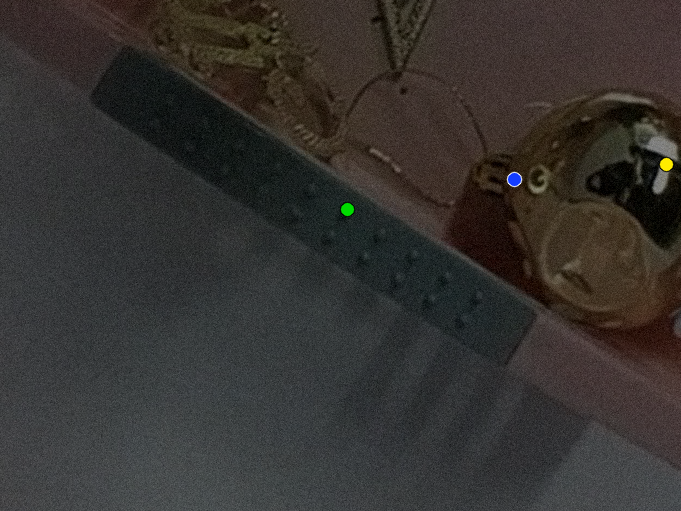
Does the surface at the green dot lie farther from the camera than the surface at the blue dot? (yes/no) No
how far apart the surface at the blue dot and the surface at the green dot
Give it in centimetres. About 7.2 centimetres
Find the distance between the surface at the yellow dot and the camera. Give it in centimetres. About 15.7 centimetres
